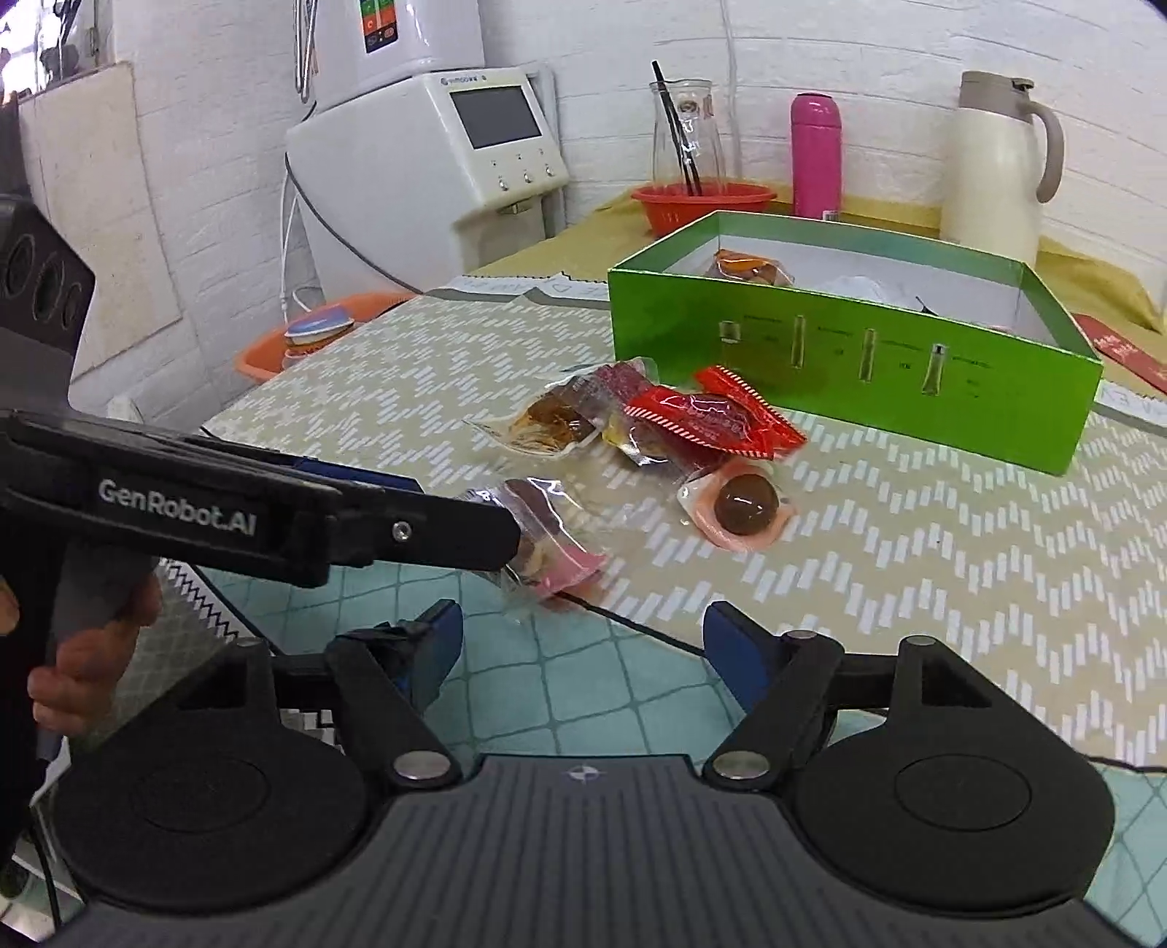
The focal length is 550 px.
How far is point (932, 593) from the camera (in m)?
0.174
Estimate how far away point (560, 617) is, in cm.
19.2
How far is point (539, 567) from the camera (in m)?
0.195
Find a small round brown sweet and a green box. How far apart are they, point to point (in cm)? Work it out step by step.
Small round brown sweet: pixel (747, 502), depth ≈ 21.1 cm
Green box: pixel (950, 380), depth ≈ 22.3 cm
Gap in the image plane ≈ 12.9 cm
Depth gap = 22.3 − 21.1 = 1.2 cm
Total distance = √(gap in the image plane² + depth gap²) = √(12.9² + 1.2²) = 13.0 cm
